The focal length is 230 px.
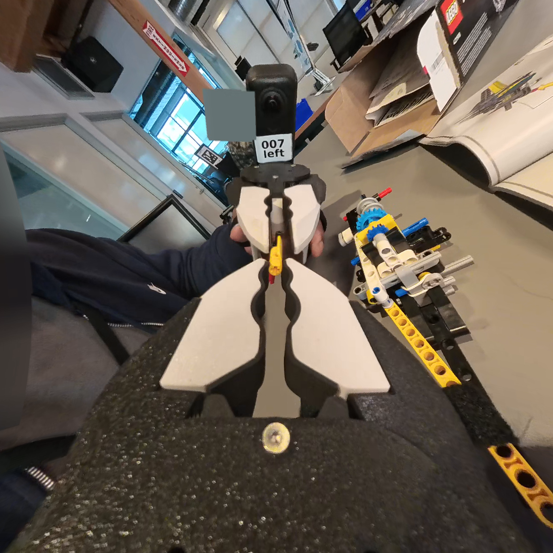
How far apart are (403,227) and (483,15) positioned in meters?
0.30

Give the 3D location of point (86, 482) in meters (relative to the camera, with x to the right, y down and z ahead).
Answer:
(-0.037, 0.040, 0.046)

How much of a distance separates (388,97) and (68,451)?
57.2 cm

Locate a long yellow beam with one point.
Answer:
(419, 350)

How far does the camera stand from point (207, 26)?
4635 millimetres

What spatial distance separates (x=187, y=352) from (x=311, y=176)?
0.712 feet

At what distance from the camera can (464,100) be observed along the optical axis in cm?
26.4

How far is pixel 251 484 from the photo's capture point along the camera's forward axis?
0.04 meters

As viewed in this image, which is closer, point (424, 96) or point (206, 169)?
point (424, 96)

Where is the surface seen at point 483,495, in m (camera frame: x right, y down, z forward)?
(0.041, 0.043, 0.046)

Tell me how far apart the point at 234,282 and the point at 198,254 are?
1.007ft

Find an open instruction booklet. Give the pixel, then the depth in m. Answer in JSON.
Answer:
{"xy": [493, 134], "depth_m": 0.156}

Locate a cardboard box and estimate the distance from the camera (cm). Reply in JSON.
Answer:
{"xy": [389, 90], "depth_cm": 36.2}

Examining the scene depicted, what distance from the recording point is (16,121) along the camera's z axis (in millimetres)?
2055

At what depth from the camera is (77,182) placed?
7.461ft

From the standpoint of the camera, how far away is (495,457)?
0.268 feet

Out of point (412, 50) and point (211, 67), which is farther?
point (211, 67)

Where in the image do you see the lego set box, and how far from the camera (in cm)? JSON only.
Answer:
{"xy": [467, 39], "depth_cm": 27.0}

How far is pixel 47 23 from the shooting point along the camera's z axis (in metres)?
2.79

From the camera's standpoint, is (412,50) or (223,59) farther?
(223,59)

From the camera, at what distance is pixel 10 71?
2301mm
